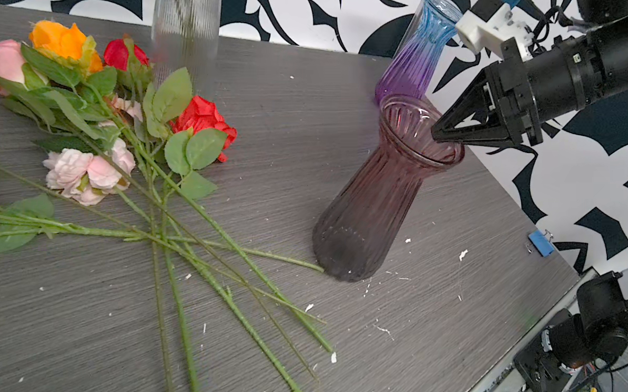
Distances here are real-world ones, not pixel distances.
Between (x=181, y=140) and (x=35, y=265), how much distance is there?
0.181 m

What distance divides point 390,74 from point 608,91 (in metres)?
0.514

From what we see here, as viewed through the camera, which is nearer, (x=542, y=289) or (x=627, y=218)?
(x=542, y=289)

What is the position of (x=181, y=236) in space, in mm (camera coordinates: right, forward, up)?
(-144, 422, -44)

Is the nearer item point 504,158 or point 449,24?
point 449,24

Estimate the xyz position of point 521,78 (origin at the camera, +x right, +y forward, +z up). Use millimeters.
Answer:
(183, 290, 98)

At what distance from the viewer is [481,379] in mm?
431

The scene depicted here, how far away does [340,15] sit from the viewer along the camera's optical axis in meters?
0.870

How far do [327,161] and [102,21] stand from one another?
41.0cm

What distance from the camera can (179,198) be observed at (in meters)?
0.463

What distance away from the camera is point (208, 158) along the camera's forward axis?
471 mm

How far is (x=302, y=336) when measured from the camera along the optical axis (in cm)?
39.5

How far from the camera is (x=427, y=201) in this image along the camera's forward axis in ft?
2.094

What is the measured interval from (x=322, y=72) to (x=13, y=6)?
48.7 cm

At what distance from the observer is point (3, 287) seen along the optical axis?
34.4 centimetres

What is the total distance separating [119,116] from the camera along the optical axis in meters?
0.453

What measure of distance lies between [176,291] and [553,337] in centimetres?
52.2

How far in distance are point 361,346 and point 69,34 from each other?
1.601ft

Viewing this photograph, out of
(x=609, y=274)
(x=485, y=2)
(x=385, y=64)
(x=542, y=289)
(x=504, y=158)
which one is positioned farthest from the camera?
(x=385, y=64)

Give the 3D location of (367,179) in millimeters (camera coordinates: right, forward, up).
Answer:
(62, 386, 16)

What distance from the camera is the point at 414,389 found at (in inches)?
15.43

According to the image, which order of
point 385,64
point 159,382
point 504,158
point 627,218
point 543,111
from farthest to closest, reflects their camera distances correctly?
1. point 385,64
2. point 504,158
3. point 627,218
4. point 159,382
5. point 543,111

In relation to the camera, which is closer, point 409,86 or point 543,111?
point 543,111
